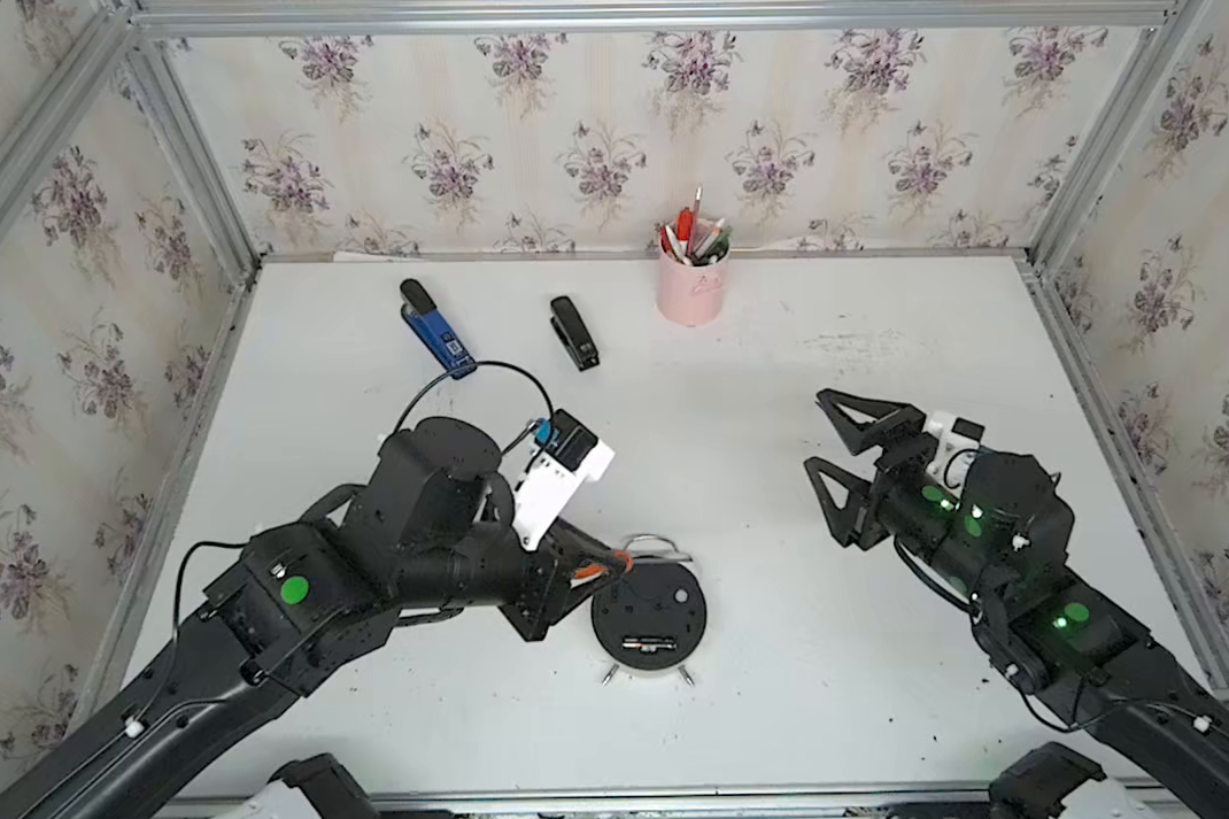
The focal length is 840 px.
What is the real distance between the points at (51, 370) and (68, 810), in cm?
60.5
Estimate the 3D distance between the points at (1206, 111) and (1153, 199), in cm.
12.5
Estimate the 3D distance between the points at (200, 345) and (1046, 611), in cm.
105.7
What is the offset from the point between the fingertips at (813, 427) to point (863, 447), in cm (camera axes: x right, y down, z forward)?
1.9, 0.6, -8.9
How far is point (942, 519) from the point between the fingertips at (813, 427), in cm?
14.6
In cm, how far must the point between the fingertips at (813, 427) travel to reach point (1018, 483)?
20.8
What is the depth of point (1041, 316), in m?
1.19
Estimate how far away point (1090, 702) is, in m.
0.54
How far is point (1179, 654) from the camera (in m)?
0.88
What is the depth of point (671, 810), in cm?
78.5
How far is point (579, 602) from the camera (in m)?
0.61
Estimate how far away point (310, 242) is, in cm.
125.0
